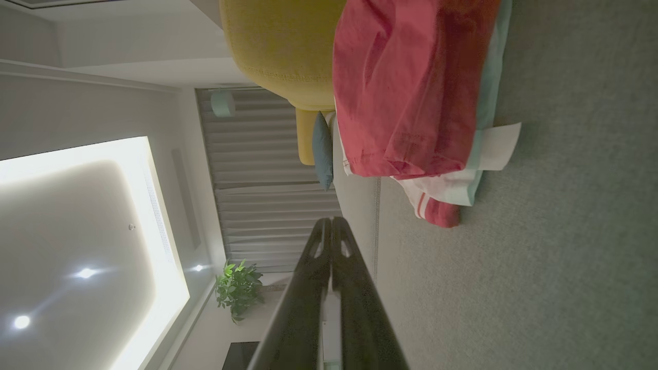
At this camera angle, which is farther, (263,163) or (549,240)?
(263,163)

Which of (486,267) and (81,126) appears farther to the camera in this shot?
(81,126)

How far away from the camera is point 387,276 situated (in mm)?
388

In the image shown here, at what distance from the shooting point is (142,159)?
263.4 cm

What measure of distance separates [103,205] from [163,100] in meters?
1.63

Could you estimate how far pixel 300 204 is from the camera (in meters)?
4.11

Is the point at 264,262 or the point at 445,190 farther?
the point at 264,262

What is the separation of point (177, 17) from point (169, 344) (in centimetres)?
328.6

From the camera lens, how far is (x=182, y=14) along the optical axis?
1547mm

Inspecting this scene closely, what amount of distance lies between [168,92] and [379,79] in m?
3.94

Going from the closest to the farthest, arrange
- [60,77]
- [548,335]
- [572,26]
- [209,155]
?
[572,26]
[548,335]
[60,77]
[209,155]

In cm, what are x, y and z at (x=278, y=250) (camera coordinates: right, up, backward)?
(-87.3, -77.0, -432.9)

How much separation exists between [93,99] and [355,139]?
2.95 meters

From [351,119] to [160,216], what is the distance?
324.2 cm

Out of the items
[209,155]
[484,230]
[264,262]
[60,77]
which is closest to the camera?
[484,230]

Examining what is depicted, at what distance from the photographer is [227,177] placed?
388.4 cm

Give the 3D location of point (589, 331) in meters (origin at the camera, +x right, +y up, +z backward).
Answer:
(0.120, -0.058, -0.110)

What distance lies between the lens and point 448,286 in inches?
8.46

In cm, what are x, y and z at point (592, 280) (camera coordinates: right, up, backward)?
(11.8, -3.4, -10.8)

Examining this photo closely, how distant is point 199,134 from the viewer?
3534mm

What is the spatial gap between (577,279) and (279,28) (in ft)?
1.82

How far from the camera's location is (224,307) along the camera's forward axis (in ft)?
11.77

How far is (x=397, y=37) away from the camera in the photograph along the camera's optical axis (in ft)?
0.59
